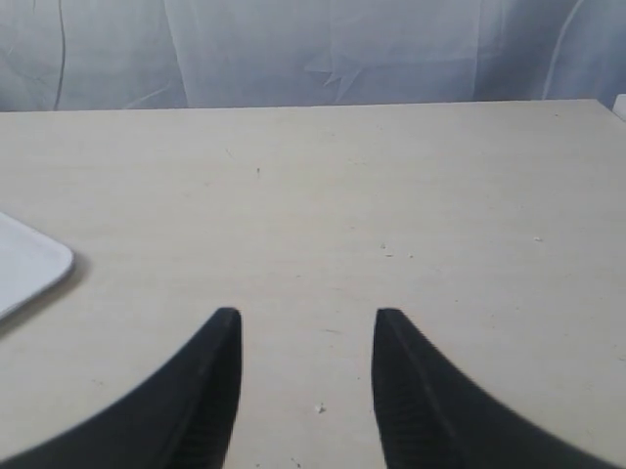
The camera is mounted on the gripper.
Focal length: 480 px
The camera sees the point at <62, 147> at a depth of fifty-nine centimetres.
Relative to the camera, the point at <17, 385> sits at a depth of thirty-one centimetres.
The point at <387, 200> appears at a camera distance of forty-six centimetres.
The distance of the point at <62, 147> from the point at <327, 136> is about thirty-two centimetres.
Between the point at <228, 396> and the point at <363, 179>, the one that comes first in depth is the point at <228, 396>.
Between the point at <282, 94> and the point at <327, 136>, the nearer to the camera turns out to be the point at <327, 136>.
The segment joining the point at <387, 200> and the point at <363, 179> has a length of five centimetres.
